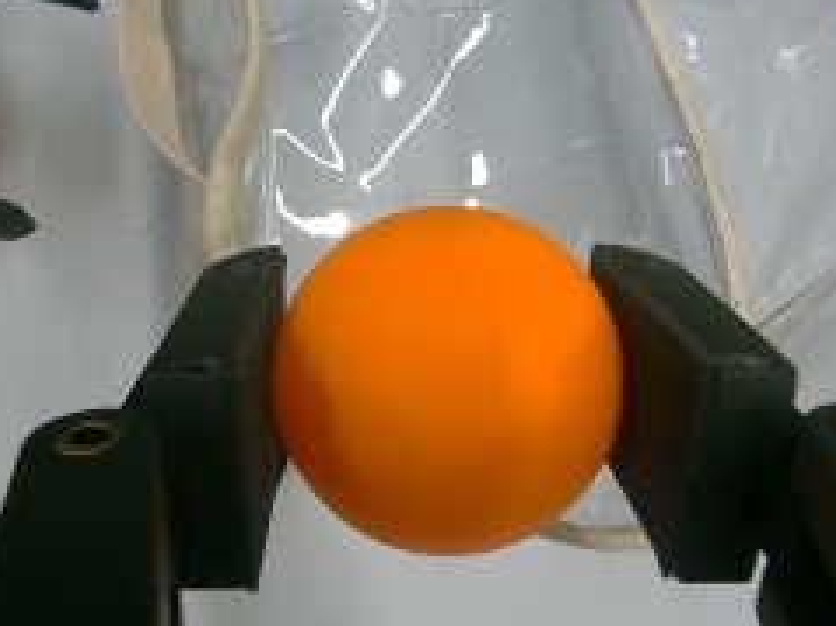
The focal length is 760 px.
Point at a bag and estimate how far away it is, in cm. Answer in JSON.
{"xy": [785, 92], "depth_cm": 36.2}
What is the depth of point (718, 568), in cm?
8.4
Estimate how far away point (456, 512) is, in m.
0.09
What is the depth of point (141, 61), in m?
0.20
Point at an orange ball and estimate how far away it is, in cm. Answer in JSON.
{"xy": [449, 354], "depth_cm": 8.7}
